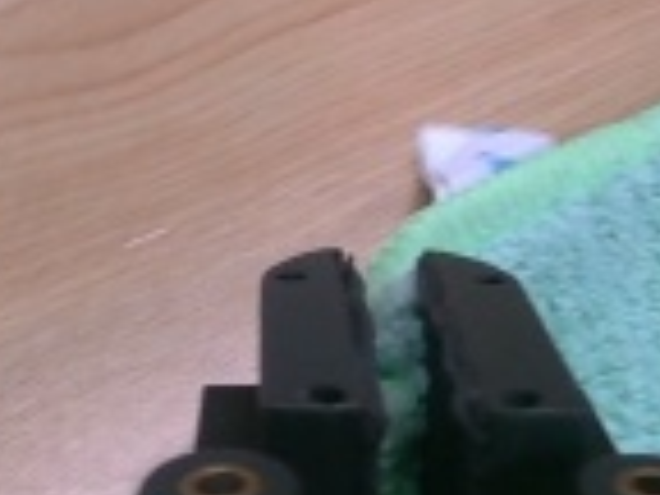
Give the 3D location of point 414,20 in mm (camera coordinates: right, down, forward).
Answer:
(13, -34, 155)

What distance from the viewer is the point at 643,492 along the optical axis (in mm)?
74

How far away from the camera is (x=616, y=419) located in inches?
4.49

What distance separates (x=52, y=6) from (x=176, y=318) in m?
0.050

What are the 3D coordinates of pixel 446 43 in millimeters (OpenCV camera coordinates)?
(18, -30, 154)

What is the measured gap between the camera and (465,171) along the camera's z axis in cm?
13.6

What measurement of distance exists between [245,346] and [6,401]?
2.8 cm

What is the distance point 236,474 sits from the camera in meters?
0.075

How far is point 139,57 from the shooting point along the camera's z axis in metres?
0.140

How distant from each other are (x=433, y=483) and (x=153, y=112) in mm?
68

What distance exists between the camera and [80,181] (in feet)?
0.417

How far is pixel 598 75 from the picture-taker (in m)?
0.158

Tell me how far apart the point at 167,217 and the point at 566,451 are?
6.6cm

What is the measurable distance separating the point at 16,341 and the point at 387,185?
54mm

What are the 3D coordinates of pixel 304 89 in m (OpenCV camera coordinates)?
(-0.004, -0.022, 0.143)

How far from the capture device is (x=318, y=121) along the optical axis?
14.1cm

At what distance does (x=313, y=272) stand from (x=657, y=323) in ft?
0.161

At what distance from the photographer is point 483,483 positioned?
7.8cm
